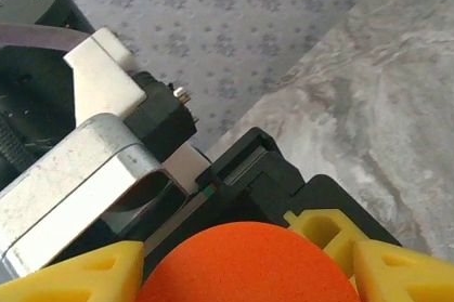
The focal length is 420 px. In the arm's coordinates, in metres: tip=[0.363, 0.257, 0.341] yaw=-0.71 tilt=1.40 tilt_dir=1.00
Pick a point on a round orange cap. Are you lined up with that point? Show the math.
Round orange cap: at (248, 296)
Going straight down, the gripper lands at: (248, 261)
Offset right in the image: about 0.005 m
Offset up in the image: about -0.012 m
Image right, in the arm's axes = (cos(yaw), sin(yaw)) = (cos(-0.71), sin(-0.71)) = (0.758, -0.652)
Image up, in the arm's axes = (-sin(yaw), cos(yaw)) = (0.652, 0.758)
Move = offset right * image right + offset up * image up = 0.005 * (0.758, -0.652) + (-0.012) * (0.652, 0.758) = (-0.004, -0.012) m
Target = tip + move = (0.363, 0.257) + (-0.004, -0.012) = (0.359, 0.245) m
Distance to move = sqrt((-0.004)^2 + (-0.012)^2) = 0.013 m
Lined up (within 0.02 m)? 0.013 < 0.02, so yes
